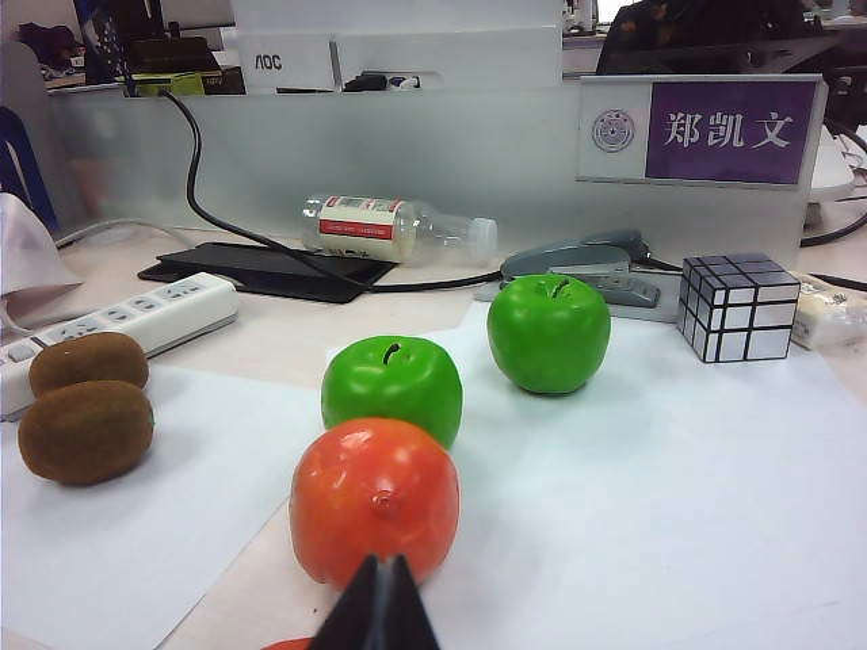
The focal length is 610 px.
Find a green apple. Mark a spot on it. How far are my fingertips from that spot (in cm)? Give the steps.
Where the fingertips would meet: at (383, 562), depth ~ 9.6 cm
Green apple: at (549, 321), depth ~ 37.7 cm
Forward = object depth - fingertip depth = 37.7 - 9.6 = 28.1 cm
Right of the fingertips ~ 7.5 cm
Down from the fingertips ~ -3.8 cm
Distance = sqrt(forward**2 + right**2 + down**2) = sqrt(28.1**2 + 7.5**2 + (-3.8)**2) = 29.3 cm
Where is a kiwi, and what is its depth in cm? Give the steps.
Position in the image: (86, 432)
Edges: (85, 382), (85, 484)
Span in pixels = 484 - 382 = 102 px
Physical span ~ 5.9 cm
Distance from the camera = focal length * physical span / span in pixels = 610 * 5.9 / 102 = 35.3 cm
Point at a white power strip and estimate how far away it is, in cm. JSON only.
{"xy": [182, 310], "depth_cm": 51.1}
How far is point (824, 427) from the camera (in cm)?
36.3
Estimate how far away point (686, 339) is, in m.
0.465
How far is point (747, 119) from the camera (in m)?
0.497
